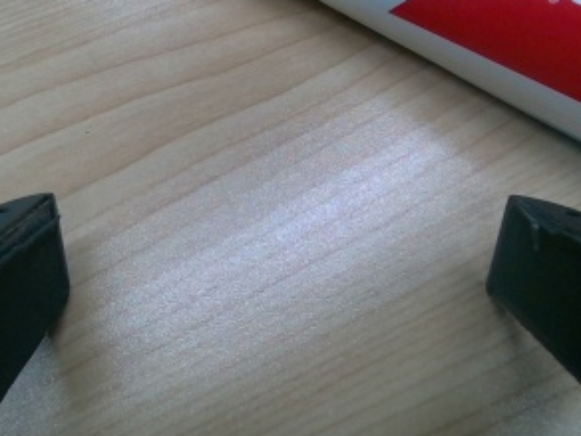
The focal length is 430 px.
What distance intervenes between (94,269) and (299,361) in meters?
0.051

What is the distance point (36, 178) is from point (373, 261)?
85mm

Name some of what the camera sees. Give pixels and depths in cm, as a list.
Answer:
- tube (546, 46): 10.3 cm

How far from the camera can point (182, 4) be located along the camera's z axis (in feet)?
0.419

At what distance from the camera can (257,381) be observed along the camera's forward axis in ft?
0.298

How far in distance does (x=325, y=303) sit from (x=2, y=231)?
0.216ft

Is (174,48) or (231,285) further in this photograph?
(174,48)

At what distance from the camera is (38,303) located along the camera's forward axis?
73 millimetres

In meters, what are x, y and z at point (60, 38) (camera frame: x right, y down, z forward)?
(-0.067, -0.052, 0.119)

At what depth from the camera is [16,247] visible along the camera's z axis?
0.213 ft

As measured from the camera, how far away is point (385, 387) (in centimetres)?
9.4

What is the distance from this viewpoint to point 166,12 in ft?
0.413

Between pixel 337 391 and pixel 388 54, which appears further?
pixel 388 54

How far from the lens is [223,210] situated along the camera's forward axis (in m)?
0.104

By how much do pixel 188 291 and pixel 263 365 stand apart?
2.3 centimetres

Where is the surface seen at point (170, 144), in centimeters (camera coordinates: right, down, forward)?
(-3.1, -1.9, 11.0)

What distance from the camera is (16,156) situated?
0.104 meters
